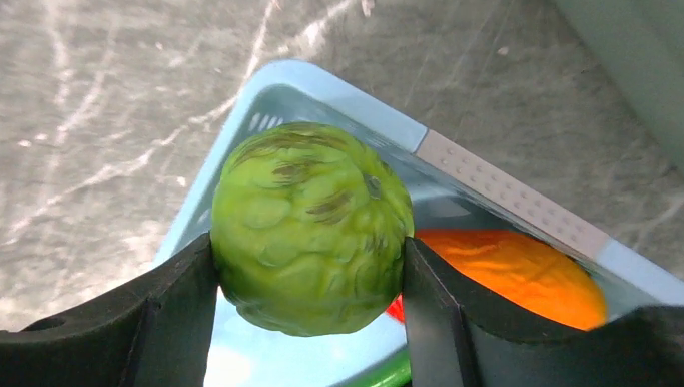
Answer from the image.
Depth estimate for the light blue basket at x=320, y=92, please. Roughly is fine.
The camera is separated from the light blue basket at x=320, y=92 by 156 mm.
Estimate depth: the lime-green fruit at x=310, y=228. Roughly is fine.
As far as I can tell, the lime-green fruit at x=310, y=228 is 120 mm from the camera.
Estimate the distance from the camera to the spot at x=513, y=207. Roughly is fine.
The depth of the spot at x=513, y=207 is 163 mm.
